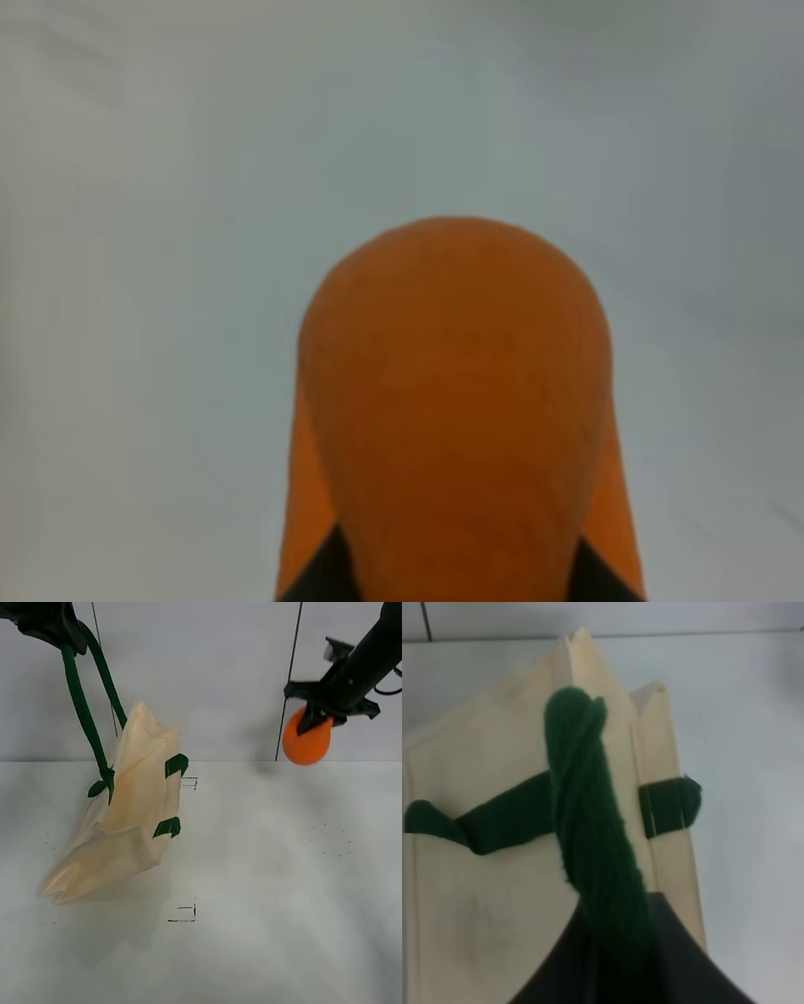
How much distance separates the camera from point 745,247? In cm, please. Somewhere near 28.3 cm.
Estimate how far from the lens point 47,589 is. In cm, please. The depth is 37.1 cm.
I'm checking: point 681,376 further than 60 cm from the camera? No
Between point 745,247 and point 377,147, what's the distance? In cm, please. My estimate is 13.6 cm.
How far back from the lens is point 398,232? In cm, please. I'd estimate 31.4 cm.
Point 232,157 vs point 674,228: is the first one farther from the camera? Yes
